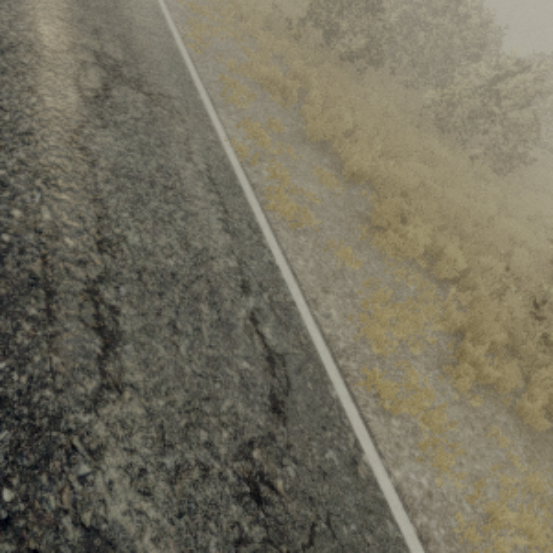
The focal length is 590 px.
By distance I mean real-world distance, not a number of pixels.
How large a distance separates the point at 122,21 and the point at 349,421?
8.30 meters

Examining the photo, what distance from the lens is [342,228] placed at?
361 inches

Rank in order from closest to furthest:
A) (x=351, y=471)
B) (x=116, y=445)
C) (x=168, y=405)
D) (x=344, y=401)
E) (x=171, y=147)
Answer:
1. (x=116, y=445)
2. (x=168, y=405)
3. (x=351, y=471)
4. (x=344, y=401)
5. (x=171, y=147)

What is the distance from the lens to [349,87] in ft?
48.0

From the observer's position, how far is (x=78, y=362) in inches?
189

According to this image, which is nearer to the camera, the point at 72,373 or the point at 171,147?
the point at 72,373

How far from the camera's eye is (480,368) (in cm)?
788

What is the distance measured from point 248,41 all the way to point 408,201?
627 cm

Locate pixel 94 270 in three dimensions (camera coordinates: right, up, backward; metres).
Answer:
(-1.69, 0.09, -5.56)

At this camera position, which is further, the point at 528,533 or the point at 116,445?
the point at 528,533

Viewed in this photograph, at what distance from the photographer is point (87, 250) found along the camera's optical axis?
5696 mm

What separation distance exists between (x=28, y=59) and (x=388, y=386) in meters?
6.24

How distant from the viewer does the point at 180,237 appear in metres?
6.61

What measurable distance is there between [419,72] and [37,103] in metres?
12.8

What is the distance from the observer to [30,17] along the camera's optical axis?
8571 millimetres

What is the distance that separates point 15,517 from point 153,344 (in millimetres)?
1784

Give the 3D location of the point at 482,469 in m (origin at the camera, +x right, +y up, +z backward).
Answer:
(2.25, -2.03, -6.72)

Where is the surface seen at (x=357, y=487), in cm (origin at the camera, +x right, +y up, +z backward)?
(71, -178, -543)

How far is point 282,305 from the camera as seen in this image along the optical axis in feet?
22.1

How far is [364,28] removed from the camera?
15.0 metres

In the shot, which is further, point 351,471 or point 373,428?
point 373,428

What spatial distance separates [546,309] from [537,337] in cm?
106

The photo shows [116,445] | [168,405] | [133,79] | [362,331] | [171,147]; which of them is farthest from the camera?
[133,79]
